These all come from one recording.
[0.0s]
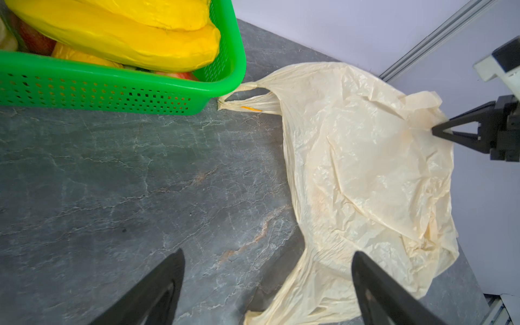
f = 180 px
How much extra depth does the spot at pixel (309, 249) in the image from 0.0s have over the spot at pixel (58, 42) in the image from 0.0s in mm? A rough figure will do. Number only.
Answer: 104
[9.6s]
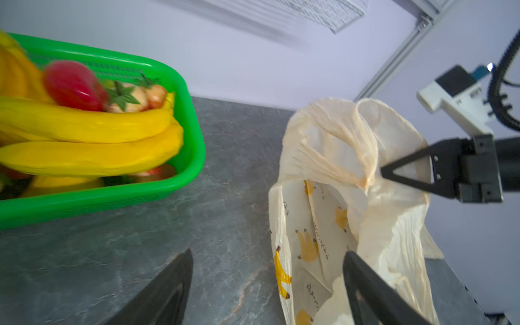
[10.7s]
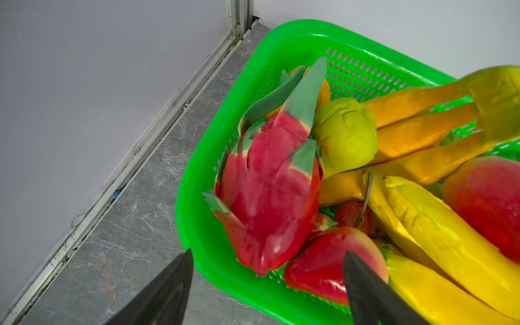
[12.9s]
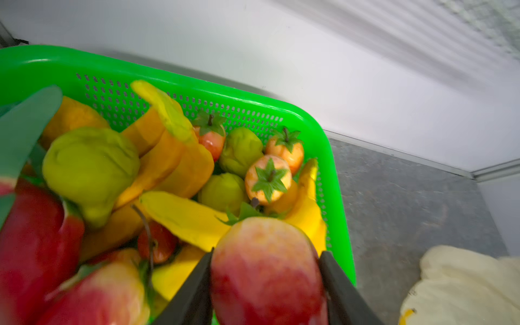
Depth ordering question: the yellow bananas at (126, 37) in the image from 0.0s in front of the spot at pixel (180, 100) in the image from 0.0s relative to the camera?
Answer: yep
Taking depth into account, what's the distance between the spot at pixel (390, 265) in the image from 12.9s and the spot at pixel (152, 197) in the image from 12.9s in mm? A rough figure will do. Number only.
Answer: 414
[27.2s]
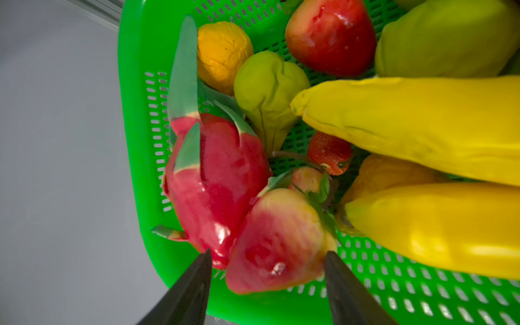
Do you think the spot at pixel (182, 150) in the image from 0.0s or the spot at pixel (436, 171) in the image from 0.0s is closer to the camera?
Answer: spot at pixel (182, 150) in the image from 0.0s
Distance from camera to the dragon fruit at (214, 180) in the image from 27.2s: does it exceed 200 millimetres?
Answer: nope
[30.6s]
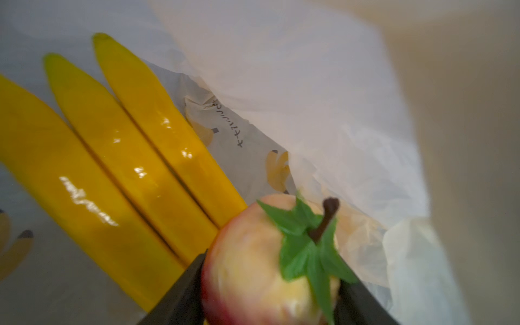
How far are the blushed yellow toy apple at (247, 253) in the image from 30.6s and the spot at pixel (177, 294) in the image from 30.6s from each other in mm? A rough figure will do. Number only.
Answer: 28
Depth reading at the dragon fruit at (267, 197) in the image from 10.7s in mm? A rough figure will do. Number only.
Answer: 128
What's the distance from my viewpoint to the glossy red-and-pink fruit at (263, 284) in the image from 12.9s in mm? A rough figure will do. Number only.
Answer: 68
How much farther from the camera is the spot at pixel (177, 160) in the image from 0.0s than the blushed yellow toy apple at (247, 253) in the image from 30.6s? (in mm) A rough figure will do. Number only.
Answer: 174
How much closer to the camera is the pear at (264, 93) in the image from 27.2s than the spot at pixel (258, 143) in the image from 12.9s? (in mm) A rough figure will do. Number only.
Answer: 114
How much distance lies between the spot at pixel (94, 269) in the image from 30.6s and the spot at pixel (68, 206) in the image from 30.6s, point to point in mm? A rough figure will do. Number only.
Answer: 56
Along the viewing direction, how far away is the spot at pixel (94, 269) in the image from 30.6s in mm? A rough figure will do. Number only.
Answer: 136
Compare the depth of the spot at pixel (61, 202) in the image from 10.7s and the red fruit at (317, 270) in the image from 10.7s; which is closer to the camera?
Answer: red fruit at (317, 270) in the image from 10.7s
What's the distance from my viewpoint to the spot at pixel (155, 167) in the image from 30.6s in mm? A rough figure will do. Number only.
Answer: 136
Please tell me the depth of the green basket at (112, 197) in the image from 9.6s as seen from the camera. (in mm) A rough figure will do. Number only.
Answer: 194
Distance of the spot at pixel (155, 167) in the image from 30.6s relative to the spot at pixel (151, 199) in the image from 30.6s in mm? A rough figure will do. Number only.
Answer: 23
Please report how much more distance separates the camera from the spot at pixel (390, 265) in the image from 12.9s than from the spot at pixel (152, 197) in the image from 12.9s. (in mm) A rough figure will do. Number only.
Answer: 185
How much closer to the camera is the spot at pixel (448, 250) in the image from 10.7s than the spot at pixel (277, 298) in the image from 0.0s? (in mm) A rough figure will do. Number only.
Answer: 93
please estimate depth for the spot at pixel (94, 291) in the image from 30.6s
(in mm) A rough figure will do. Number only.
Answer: 131
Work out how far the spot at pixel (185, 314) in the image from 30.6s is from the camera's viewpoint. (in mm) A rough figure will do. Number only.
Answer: 68
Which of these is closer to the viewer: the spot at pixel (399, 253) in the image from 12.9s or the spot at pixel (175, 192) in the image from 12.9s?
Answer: spot at pixel (175, 192) in the image from 12.9s
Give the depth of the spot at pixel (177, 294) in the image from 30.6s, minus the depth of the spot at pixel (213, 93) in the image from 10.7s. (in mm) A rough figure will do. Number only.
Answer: -212
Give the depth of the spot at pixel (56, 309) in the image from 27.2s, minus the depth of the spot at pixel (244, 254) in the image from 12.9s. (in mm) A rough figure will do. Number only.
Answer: 126
